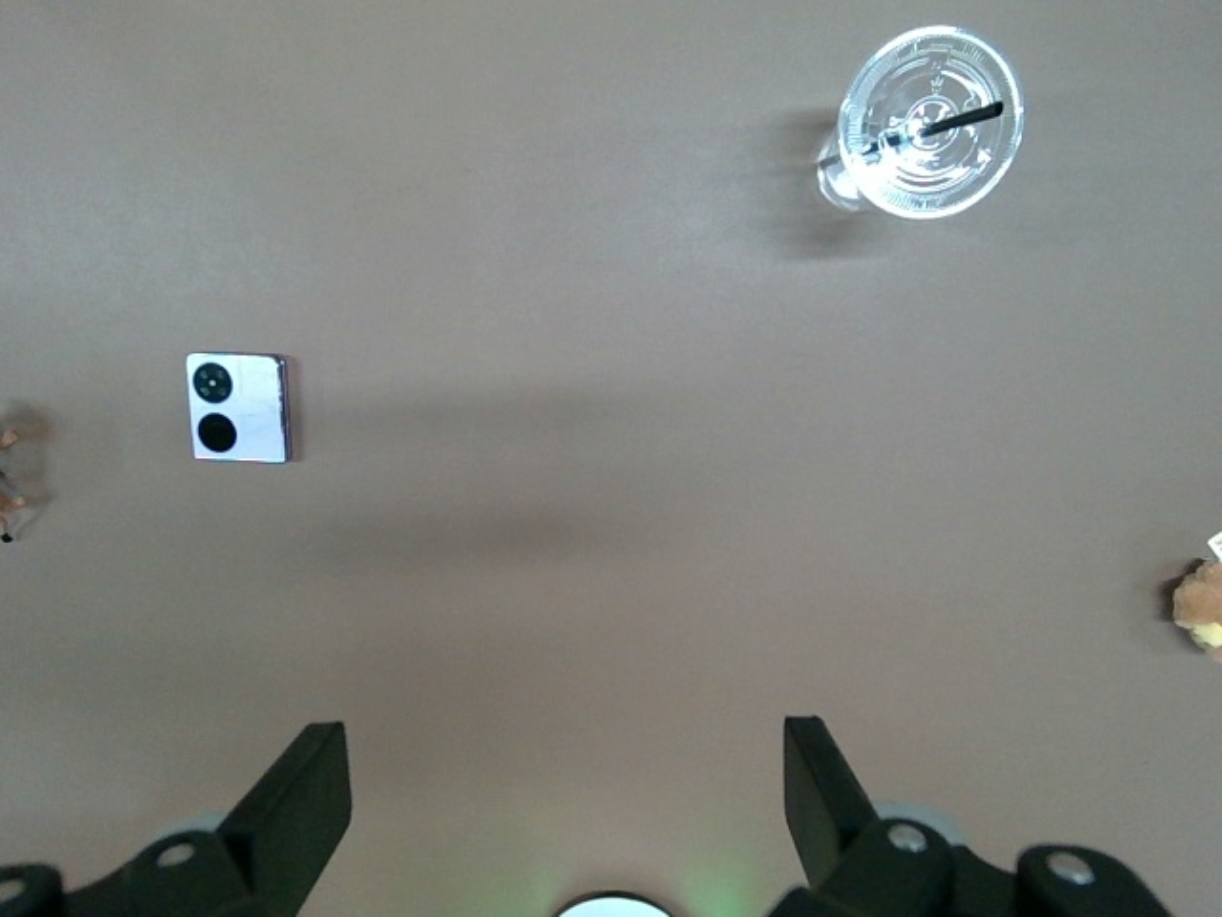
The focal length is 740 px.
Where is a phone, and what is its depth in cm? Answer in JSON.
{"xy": [235, 390], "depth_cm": 57.3}
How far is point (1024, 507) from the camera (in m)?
0.58
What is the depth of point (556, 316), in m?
0.57
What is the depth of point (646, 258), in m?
0.55
